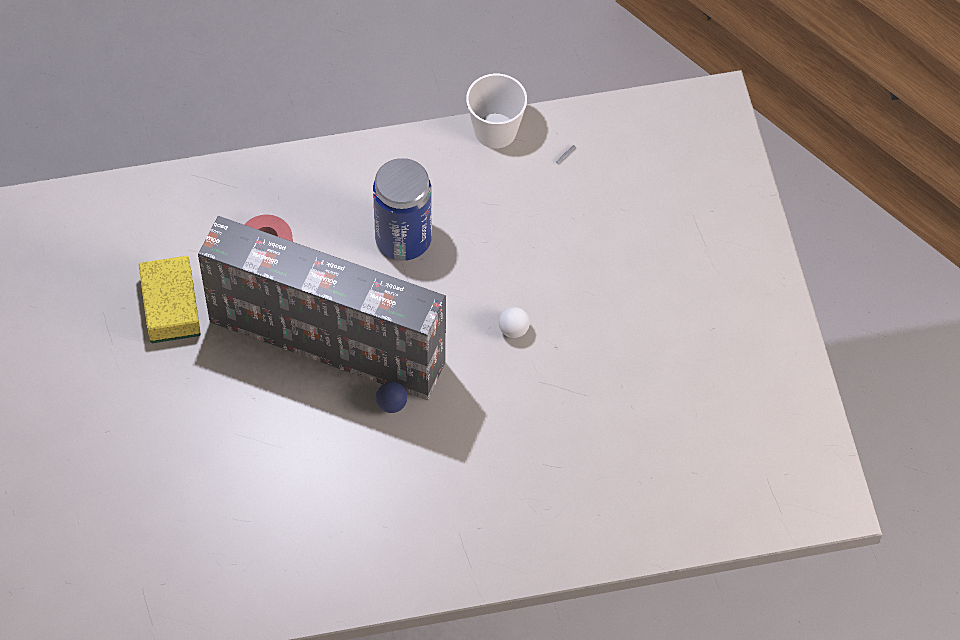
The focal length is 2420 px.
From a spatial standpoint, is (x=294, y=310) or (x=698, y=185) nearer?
(x=294, y=310)

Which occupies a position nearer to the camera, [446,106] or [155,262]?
[155,262]

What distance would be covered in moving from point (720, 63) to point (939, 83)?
51.4 centimetres

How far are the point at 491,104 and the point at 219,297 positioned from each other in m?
0.48

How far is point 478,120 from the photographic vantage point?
125.62 inches

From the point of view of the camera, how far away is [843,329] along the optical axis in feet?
13.59

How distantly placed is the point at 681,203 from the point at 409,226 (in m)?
0.38

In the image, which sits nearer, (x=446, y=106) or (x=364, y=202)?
(x=364, y=202)

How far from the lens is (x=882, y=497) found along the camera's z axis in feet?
13.10

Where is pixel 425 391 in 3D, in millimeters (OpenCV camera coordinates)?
(-69, 90, 3050)

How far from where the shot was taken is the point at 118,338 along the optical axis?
3.11 m

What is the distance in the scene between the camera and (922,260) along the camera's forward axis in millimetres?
4212

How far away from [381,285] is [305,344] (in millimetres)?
171

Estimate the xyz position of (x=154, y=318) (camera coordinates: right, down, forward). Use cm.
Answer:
(-41.3, -0.2, 307.8)

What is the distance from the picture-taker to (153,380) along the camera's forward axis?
3.08m

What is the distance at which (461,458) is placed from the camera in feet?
9.95

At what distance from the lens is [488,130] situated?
3.20m
